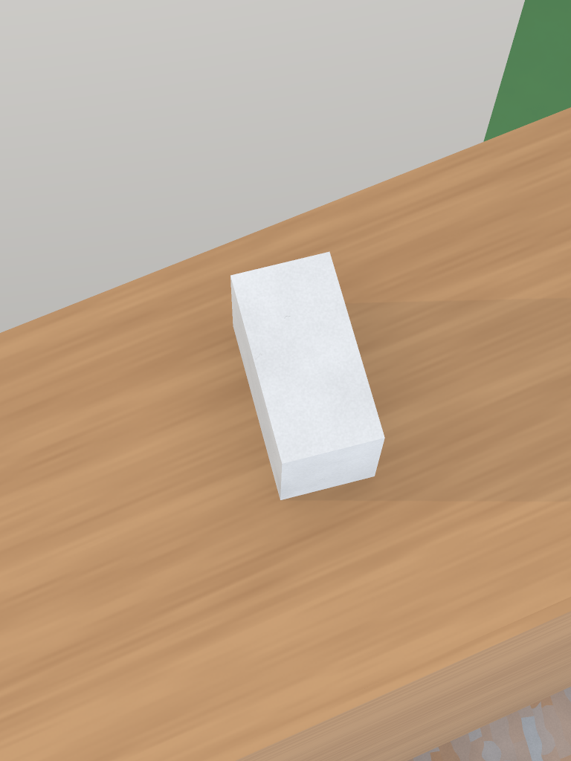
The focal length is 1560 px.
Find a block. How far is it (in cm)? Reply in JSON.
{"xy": [305, 375], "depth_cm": 45.4}
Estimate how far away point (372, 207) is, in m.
0.519
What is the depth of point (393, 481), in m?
0.489
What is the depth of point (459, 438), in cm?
49.4
